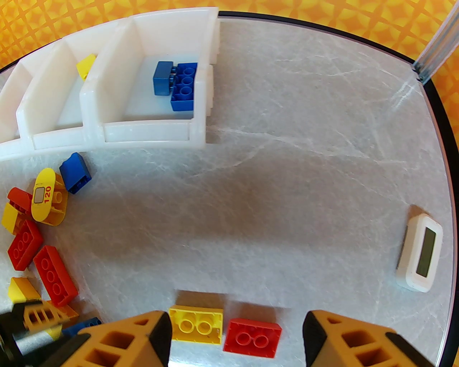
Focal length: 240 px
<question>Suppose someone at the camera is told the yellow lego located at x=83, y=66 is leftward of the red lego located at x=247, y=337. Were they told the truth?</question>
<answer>yes</answer>
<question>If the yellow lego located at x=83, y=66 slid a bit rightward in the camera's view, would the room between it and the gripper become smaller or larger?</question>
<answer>smaller</answer>
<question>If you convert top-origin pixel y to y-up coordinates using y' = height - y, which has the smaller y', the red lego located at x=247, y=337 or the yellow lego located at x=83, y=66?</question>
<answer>the red lego</answer>
